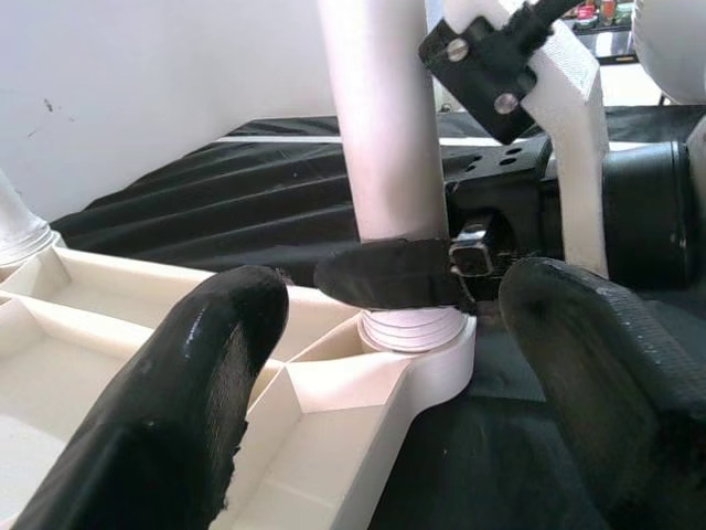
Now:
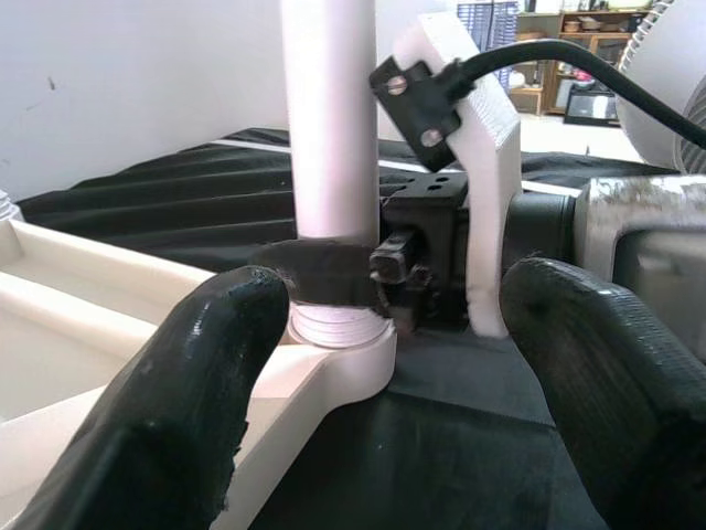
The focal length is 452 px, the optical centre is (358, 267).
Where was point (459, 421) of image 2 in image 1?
[526, 412]
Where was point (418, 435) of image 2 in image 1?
[485, 432]
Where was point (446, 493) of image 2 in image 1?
[527, 493]
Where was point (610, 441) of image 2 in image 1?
on the gripper
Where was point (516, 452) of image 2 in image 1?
hidden
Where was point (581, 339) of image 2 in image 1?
on the gripper
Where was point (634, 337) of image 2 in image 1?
on the gripper
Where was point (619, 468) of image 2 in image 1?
on the gripper
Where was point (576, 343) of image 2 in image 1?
on the gripper
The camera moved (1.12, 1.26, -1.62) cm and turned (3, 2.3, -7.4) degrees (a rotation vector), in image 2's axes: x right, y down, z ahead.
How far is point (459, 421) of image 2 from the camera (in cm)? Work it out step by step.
Same point in image 1: (526, 412)
Lens distortion: small
Without the rotation = (526, 412) rotated by (-3, -2.3, 7.4) degrees = (487, 456)
Disparity in y = 456 - 421 = 35 px
Pixels from centre = 456 - 267 = 189 px
Depth = (focal length * move down - pixels from centre * move ahead) / disparity = (452 * 1.26 - 189 * (-1.62)) / 35 = (569.52 - (-306.18)) / 35 = 875.7 / 35 = 25.0 cm
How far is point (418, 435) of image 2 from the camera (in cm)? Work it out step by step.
Same point in image 1: (485, 432)
Lens distortion: small
Without the rotation = (485, 432) rotated by (-3, -2.3, 7.4) degrees = (444, 472)
Disparity in y = 472 - 435 = 37 px
Pixels from centre = 472 - 267 = 205 px
Depth = (focal length * move down - pixels from centre * move ahead) / disparity = (452 * 1.26 - 205 * (-1.62)) / 37 = (569.52 - (-332.1)) / 37 = 901.62 / 37 = 24.4 cm
